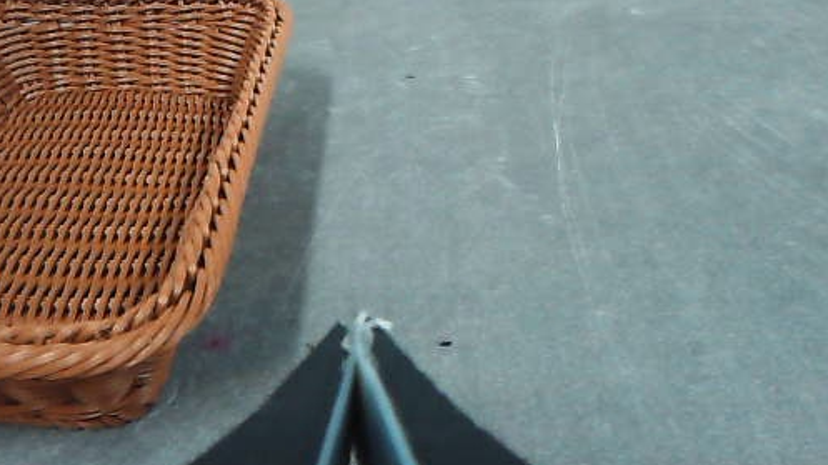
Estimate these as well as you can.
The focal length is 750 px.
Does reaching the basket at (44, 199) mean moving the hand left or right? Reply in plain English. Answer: To line up with the basket at (44, 199), the gripper must shift left.
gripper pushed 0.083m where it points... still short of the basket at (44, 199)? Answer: yes
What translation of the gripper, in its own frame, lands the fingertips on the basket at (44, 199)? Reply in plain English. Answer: The hand-frame displacement from the fingertips to the basket at (44, 199) is 0.147m to the left, 0.055m down and 0.208m forward.
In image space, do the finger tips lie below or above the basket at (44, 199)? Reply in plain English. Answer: The finger tips appear below the basket at (44, 199) in the image.
